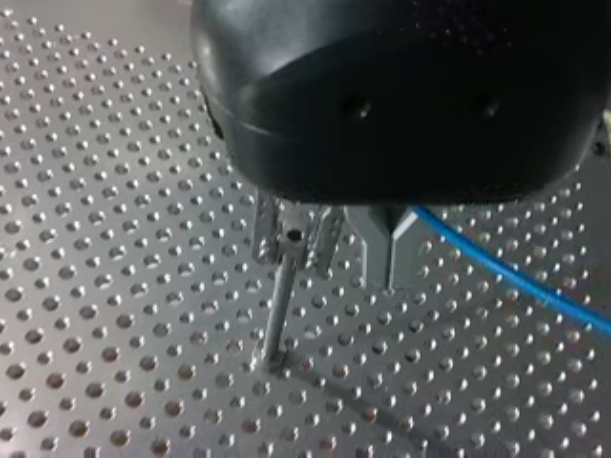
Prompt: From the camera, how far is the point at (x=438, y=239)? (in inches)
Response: 15.0 inches

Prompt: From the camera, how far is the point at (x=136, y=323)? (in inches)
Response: 12.7 inches

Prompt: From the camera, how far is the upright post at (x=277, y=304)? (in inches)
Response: 10.4 inches

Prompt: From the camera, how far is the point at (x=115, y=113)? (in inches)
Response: 16.0 inches

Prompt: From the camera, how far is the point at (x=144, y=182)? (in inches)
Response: 14.8 inches

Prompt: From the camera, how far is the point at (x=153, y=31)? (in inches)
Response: 18.0 inches

